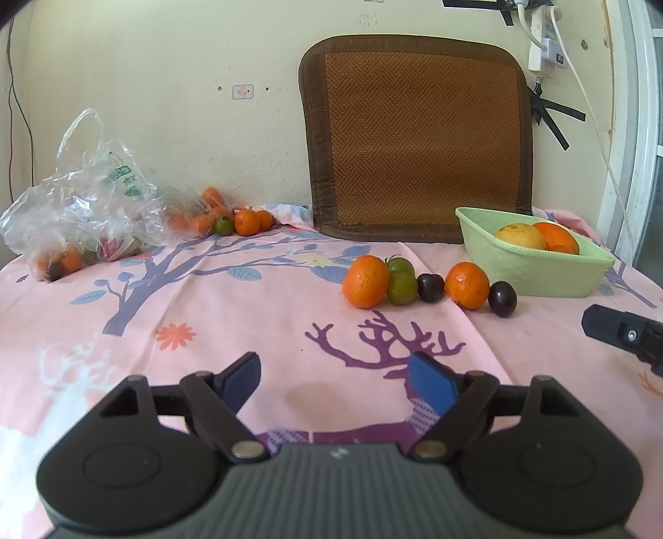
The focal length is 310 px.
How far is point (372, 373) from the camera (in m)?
0.184
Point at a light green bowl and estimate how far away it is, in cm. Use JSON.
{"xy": [535, 270], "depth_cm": 25.2}
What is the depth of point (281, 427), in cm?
14.5
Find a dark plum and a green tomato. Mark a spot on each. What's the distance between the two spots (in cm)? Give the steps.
Dark plum: at (430, 287), depth ≈ 25.2 cm
Green tomato: at (224, 225), depth ≈ 41.1 cm
Difference in the image plane ≈ 25.4 cm
Depth difference = 41.1 − 25.2 = 15.9 cm
Distance = √(difference in the image plane² + depth difference²) = √(25.4² + 15.9²) = 30.0 cm
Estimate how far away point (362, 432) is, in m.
0.144
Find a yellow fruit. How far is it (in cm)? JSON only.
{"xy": [520, 236], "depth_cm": 26.0}
